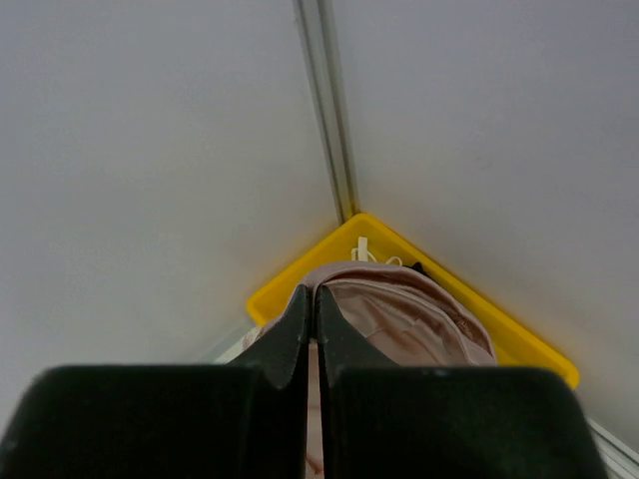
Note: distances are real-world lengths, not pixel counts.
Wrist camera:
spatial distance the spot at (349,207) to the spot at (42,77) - 45.3 cm
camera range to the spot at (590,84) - 25.5 cm
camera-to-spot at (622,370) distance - 41.2 cm
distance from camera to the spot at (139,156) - 37.6 cm
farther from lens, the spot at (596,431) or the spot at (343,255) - the spot at (343,255)
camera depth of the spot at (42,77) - 29.6 cm
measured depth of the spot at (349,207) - 65.6 cm
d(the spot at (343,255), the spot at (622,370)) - 39.7 cm
